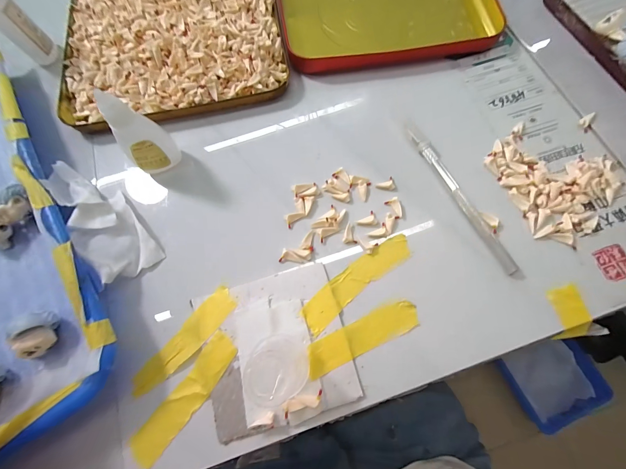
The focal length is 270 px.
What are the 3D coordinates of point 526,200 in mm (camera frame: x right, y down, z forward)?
(159, -26, 201)

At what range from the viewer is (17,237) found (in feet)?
0.674

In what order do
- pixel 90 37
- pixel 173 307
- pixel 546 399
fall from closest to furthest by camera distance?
pixel 173 307, pixel 90 37, pixel 546 399

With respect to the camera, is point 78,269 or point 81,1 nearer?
point 78,269

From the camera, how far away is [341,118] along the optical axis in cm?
23.5

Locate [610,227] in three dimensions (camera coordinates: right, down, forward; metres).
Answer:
(0.217, -0.005, 0.196)

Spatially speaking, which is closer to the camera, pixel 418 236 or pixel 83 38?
pixel 418 236

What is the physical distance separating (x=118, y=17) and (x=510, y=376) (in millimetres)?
1145

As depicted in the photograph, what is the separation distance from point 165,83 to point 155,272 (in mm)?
166

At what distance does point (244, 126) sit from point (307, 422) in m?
0.229

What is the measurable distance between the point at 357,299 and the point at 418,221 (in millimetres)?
75

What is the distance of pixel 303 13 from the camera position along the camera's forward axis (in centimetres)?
27.4

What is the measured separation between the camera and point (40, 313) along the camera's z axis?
0.578 feet

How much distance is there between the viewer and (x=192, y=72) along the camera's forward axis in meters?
0.230

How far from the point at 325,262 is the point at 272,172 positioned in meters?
0.088

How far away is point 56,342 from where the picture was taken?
0.601 ft

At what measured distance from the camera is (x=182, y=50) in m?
0.235

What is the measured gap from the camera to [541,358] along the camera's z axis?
0.818 m

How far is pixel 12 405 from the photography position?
170mm

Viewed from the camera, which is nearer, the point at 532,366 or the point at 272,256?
the point at 272,256

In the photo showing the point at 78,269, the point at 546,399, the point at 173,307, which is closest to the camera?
the point at 78,269

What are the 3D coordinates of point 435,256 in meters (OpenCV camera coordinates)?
(0.088, 0.015, 0.193)

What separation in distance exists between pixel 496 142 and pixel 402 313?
0.161m
